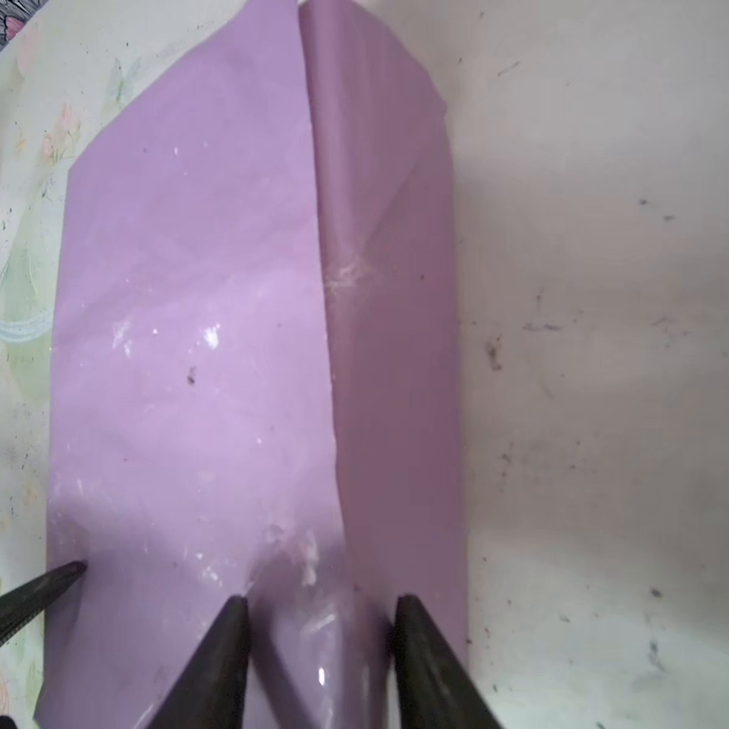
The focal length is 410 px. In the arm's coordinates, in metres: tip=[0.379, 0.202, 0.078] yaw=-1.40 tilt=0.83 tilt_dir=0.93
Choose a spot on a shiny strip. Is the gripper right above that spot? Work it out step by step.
Shiny strip: pixel (320, 678)
Where the gripper would land: (315, 620)
Gap right in the image ≈ 0.008 m
Gap up in the image ≈ -0.004 m
Image right, in the arm's axes = (cos(yaw), sin(yaw)) = (cos(-1.40), sin(-1.40)) = (0.170, -0.985)
Image up, in the arm's axes = (-sin(yaw), cos(yaw)) = (0.985, 0.170)
Move = gap right * image right + gap up * image up = 0.008 * (0.170, -0.985) + (-0.004) * (0.985, 0.170) = (-0.003, -0.009) m
New position = tip + move = (0.379, 0.202) + (-0.003, -0.009) = (0.376, 0.193) m
Distance to move = sqrt((-0.003)^2 + (-0.009)^2) = 0.009 m
Lined up (within 0.02 m)? 0.009 < 0.02, so yes
